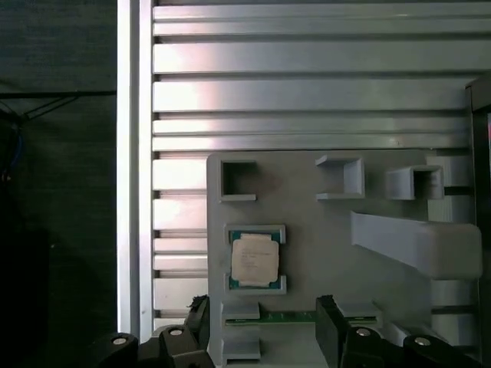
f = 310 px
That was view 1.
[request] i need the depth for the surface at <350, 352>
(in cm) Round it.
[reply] Roughly 10 cm
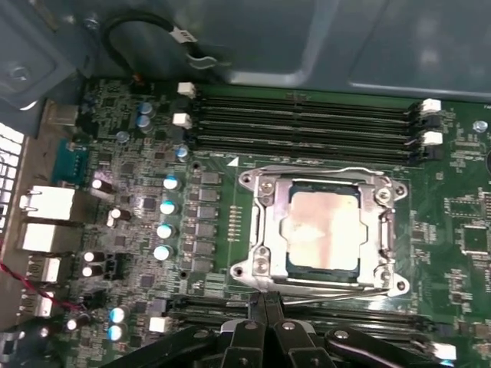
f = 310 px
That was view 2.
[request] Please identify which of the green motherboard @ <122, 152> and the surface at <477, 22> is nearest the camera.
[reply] The surface at <477, 22>
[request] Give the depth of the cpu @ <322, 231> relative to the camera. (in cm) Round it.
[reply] Roughly 17 cm
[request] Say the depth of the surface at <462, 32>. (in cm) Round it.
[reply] Roughly 14 cm
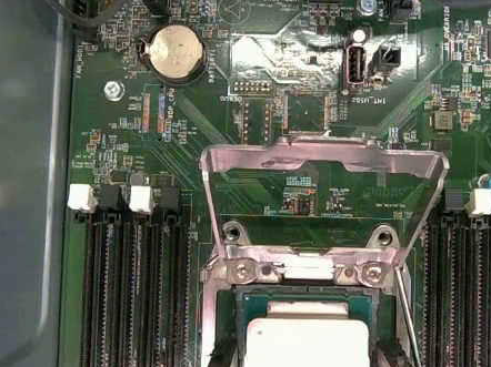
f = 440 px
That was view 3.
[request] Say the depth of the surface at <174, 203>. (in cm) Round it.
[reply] Roughly 15 cm
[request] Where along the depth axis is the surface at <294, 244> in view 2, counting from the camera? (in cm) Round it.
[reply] Roughly 17 cm
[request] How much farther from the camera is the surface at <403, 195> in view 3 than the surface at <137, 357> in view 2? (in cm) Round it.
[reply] 7 cm
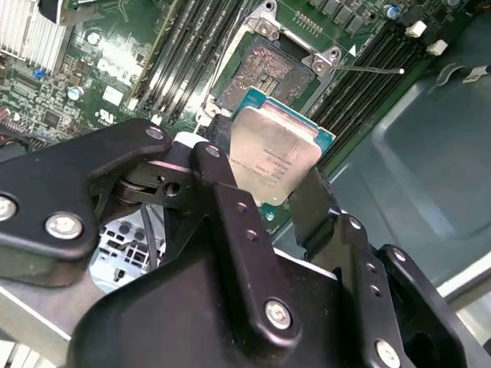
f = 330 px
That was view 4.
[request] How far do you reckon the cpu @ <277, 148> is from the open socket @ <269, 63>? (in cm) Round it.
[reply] Roughly 11 cm
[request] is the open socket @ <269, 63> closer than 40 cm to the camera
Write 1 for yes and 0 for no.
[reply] 1
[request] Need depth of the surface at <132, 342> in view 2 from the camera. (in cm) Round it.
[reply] Roughly 17 cm
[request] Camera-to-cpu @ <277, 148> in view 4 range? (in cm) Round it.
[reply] Roughly 15 cm
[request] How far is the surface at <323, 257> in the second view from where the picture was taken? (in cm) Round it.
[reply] Roughly 17 cm
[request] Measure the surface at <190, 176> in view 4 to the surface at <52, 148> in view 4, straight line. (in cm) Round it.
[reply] Roughly 4 cm
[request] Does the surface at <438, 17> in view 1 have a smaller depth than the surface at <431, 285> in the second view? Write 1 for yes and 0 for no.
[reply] 0
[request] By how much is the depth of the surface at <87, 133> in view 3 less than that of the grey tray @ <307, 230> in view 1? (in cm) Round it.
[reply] 13 cm
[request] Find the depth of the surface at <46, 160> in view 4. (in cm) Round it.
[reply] Roughly 7 cm
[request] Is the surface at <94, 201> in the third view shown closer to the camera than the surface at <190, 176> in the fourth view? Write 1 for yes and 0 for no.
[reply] 0
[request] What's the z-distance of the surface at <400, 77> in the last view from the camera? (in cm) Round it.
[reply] Roughly 24 cm
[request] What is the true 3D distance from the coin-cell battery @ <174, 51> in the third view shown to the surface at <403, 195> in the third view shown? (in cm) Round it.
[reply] Roughly 10 cm
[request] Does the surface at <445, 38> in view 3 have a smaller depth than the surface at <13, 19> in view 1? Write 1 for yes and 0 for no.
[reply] 1
